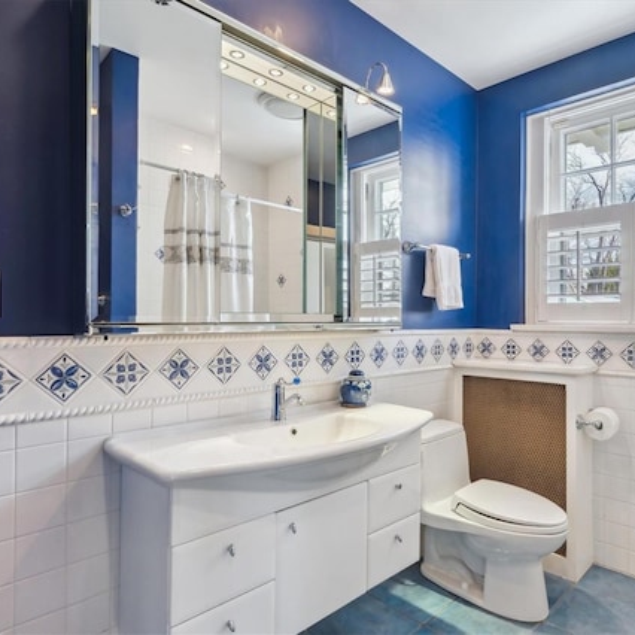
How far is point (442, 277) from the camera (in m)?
2.260
